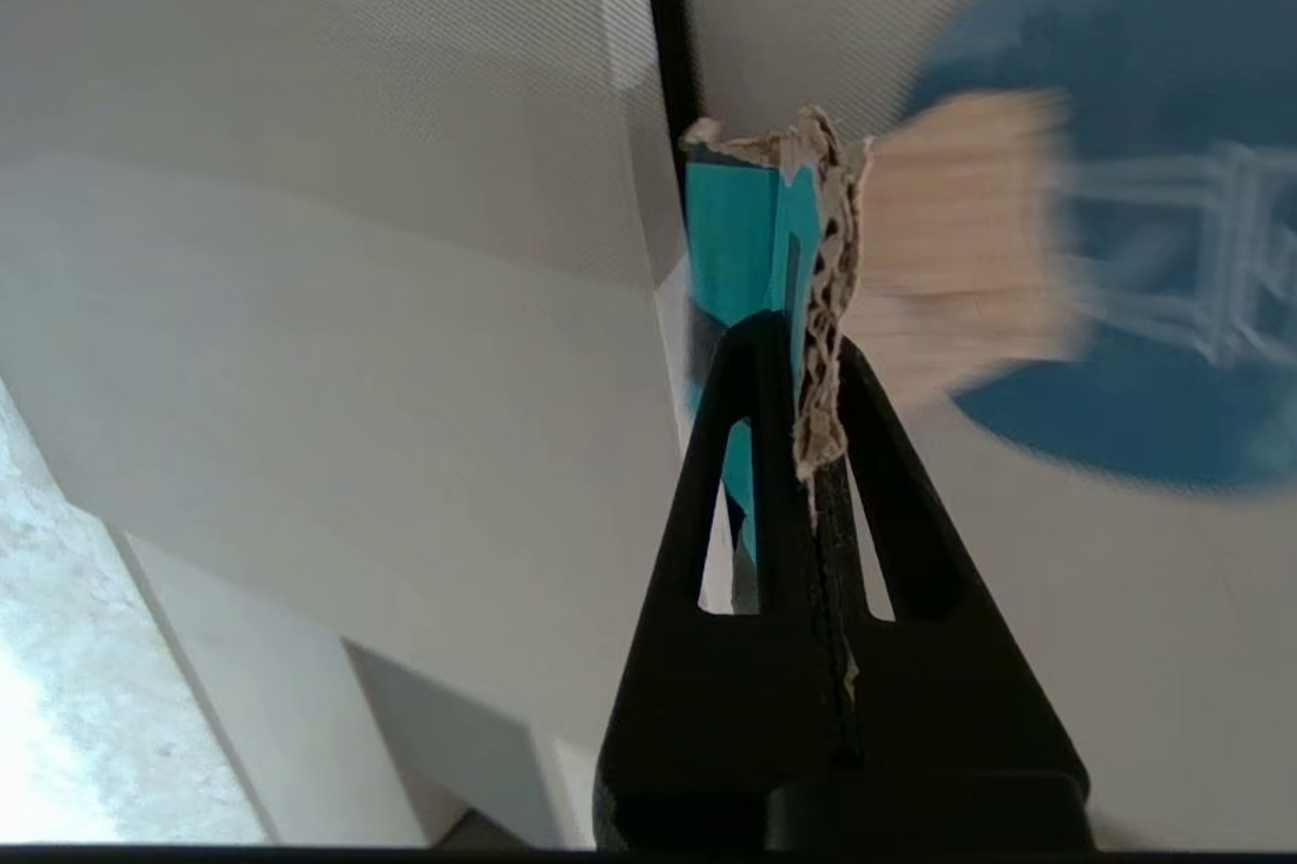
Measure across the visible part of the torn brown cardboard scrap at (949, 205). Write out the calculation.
Physical size ≈ 5.3 cm
Endpoints: (939, 105), (969, 383)
Size in pixels = sqrt((969 - 939)^2 + (383 - 105)^2) = 280 px
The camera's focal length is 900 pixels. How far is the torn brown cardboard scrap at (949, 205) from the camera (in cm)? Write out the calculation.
Depth = focal length * physical size / size in pixels = 900 * 5.3 / 280 = 17.0 cm
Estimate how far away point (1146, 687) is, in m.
0.184
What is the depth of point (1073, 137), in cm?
14.3
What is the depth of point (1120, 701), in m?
0.191
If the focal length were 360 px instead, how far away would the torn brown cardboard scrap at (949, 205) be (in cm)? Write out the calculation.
Depth = focal length * physical size / size in pixels = 360 * 5.3 / 280 = 6.8 cm
